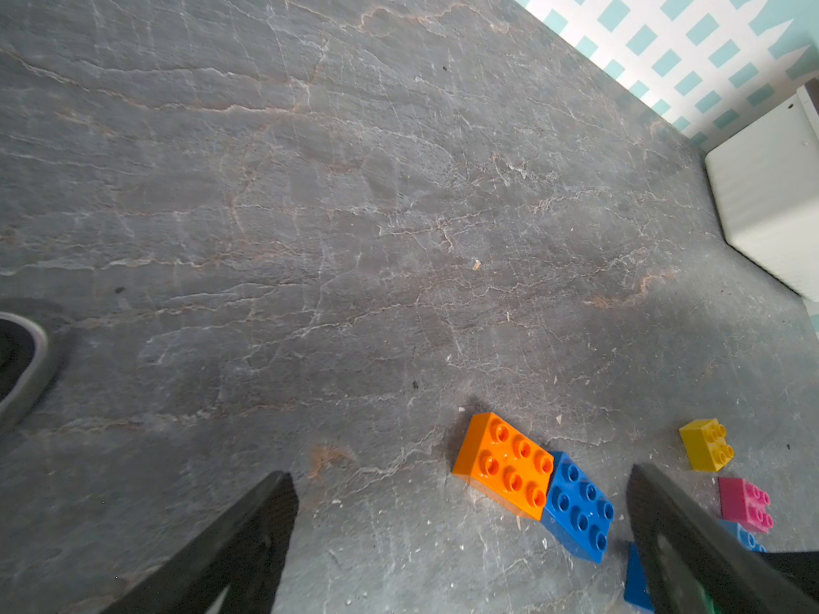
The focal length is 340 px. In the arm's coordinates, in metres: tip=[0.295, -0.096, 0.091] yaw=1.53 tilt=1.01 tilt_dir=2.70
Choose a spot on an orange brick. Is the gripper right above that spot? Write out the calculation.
Orange brick: pixel (501, 463)
Where the gripper would land: (364, 481)
Error right in the image ≈ 0.065 m
Error up in the image ≈ 0.007 m
Image right, in the arm's axes = (cos(yaw), sin(yaw)) = (cos(1.53), sin(1.53)) = (0.041, 0.999)
Image up, in the arm's axes = (-sin(yaw), cos(yaw)) = (-0.999, 0.041)
Move = error right * image right + error up * image up = 0.065 * (0.041, 0.999) + 0.007 * (-0.999, 0.041) = (-0.004, 0.065) m
New position = tip + move = (0.295, -0.096) + (-0.004, 0.065) = (0.291, -0.031) m
Length of the move = sqrt((-0.004)^2 + 0.065^2) = 0.065 m
Lined up (within 0.02 m)? 0.065 >= 0.02, so no
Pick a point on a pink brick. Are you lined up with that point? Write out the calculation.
Pink brick: pixel (744, 500)
Where the gripper would land: (364, 481)
Error right in the image ≈ 0.317 m
Error up in the image ≈ -0.019 m
Image right, in the arm's axes = (cos(yaw), sin(yaw)) = (cos(1.53), sin(1.53)) = (0.041, 0.999)
Image up, in the arm's axes = (-sin(yaw), cos(yaw)) = (-0.999, 0.041)
Move = error right * image right + error up * image up = 0.317 * (0.041, 0.999) + (-0.019) * (-0.999, 0.041) = (0.032, 0.316) m
New position = tip + move = (0.295, -0.096) + (0.032, 0.316) = (0.327, 0.220) m
Length of the move = sqrt(0.032^2 + 0.316^2) = 0.318 m
Lined up (within 0.02 m)? 0.318 >= 0.02, so no
